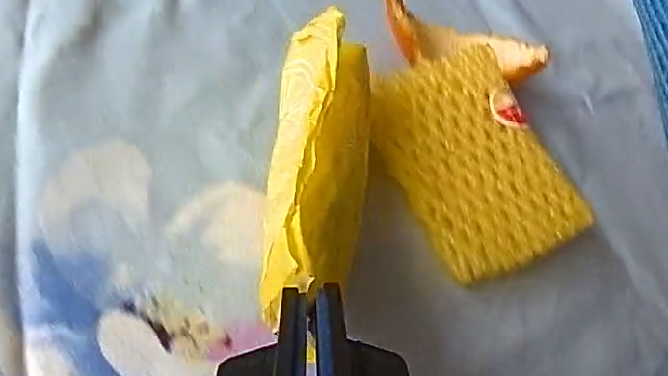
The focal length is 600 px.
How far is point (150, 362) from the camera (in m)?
0.138
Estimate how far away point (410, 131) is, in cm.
18.9
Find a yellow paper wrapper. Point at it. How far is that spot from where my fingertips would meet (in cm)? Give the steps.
Where the fingertips would meet: pixel (311, 311), depth ≈ 13.1 cm
Yellow paper wrapper: pixel (318, 169), depth ≈ 14.6 cm
Ahead = object depth − fingertip depth = 14.6 − 13.1 = 1.5 cm
Right of the fingertips ≈ 0.2 cm
Down from the fingertips ≈ -3.2 cm
Distance = √(ahead² + right² + down²) = √(1.5² + 0.2² + (-3.2)²) = 3.5 cm
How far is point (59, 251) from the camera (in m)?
0.148
